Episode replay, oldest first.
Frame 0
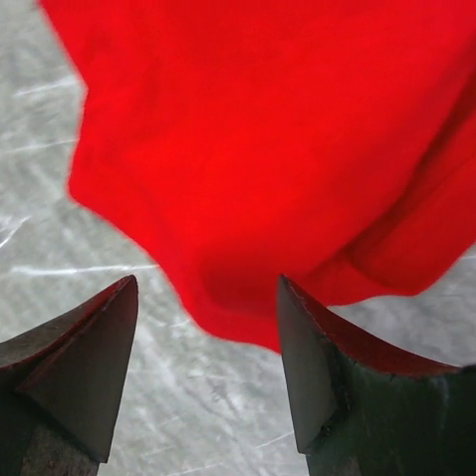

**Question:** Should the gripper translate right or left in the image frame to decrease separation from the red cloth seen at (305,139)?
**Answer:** right

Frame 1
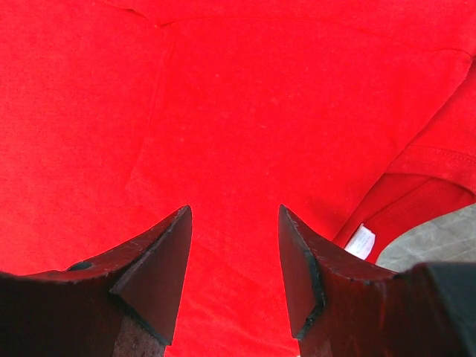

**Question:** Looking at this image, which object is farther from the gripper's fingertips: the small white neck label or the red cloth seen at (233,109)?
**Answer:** the small white neck label

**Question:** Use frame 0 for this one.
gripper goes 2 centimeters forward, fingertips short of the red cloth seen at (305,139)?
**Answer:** yep

